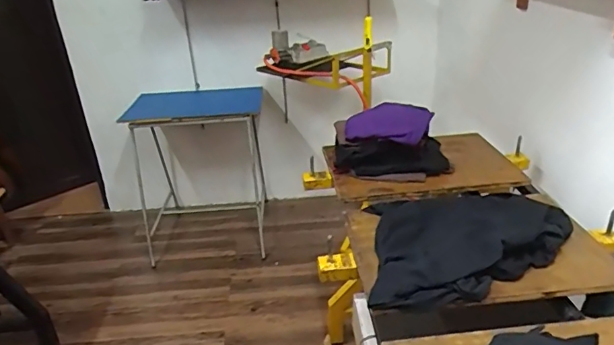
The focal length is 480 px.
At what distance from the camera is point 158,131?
2.575 metres

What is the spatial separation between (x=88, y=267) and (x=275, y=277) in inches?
40.79

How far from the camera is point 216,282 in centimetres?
246.8

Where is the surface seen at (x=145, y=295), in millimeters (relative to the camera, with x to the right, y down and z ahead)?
(-793, 604, 2373)

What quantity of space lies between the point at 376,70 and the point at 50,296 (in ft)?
6.676

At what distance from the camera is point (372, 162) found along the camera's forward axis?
1.543 meters

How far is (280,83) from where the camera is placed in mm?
2840

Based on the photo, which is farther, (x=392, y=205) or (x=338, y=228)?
(x=338, y=228)

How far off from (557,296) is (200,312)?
1.663 m

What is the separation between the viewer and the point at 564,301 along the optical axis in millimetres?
1090

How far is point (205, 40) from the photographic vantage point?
2.746 metres

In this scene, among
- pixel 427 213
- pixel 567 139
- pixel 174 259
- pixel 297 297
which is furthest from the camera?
pixel 174 259

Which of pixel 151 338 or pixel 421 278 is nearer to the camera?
pixel 421 278

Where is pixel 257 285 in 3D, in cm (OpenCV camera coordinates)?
(-25.2, 57.5, 246.2)

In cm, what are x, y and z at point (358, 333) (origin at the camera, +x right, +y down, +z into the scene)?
(17.6, 54.8, 164.7)

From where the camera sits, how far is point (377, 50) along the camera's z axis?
2550mm

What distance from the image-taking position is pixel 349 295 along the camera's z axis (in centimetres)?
195.8

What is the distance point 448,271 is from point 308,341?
3.792 ft

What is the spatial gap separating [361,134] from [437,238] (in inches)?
17.46

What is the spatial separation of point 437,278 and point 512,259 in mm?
192

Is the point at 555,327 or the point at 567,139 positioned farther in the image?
the point at 567,139

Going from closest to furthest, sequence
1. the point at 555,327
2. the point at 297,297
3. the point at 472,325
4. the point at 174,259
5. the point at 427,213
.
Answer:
1. the point at 555,327
2. the point at 472,325
3. the point at 427,213
4. the point at 297,297
5. the point at 174,259

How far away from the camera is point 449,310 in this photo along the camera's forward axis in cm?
104.6
